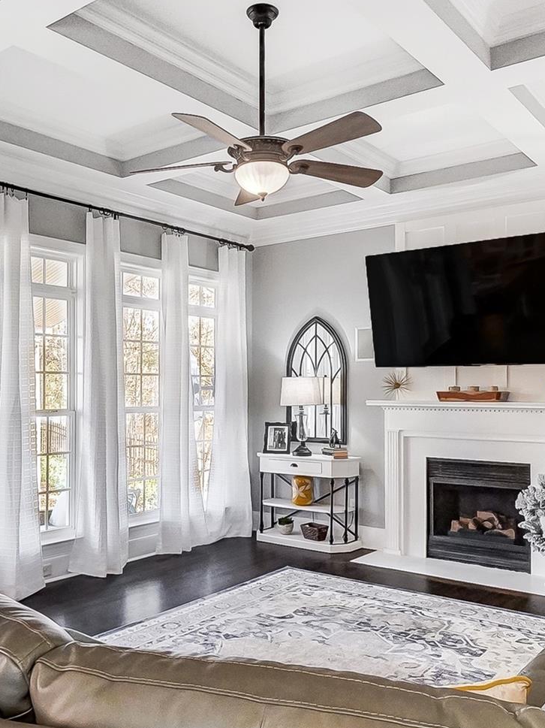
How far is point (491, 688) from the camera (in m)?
1.531
